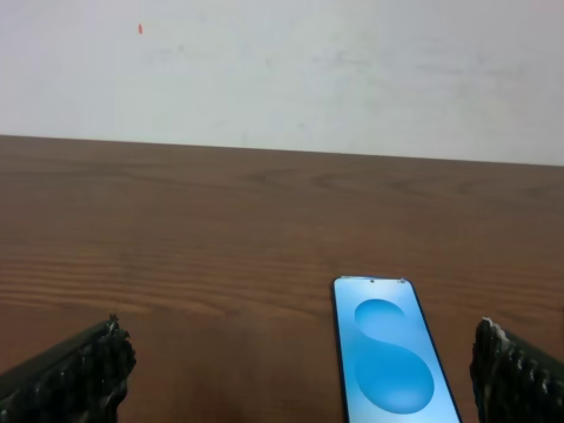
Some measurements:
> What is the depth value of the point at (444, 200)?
Somewhere near 50.1 centimetres.
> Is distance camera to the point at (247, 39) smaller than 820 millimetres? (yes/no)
yes
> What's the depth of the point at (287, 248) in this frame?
It's about 40.2 centimetres away.
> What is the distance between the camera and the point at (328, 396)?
It's 26.1 centimetres away.
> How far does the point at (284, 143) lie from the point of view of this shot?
Its depth is about 61.4 centimetres.
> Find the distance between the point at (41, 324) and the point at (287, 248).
22.1 centimetres or so.
